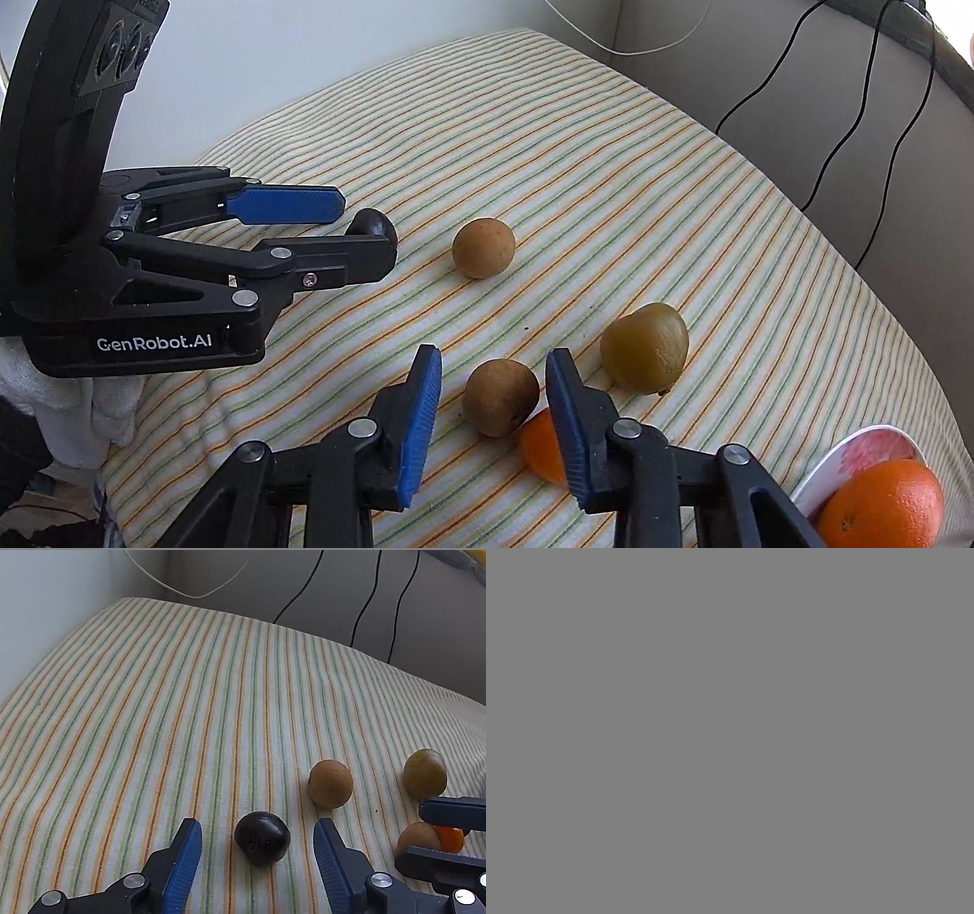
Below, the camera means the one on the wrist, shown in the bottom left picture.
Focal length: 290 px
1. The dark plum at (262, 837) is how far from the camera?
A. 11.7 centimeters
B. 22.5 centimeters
A.
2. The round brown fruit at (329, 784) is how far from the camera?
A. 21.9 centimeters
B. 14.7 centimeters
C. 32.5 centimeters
B.
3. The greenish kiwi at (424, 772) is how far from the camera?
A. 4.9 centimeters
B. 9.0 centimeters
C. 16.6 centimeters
C.
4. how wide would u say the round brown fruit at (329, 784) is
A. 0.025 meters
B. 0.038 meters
A.
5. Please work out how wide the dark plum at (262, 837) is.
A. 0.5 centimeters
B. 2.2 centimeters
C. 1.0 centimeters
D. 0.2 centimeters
B.
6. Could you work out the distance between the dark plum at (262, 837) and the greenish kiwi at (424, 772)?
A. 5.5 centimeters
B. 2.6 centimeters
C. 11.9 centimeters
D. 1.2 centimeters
C.
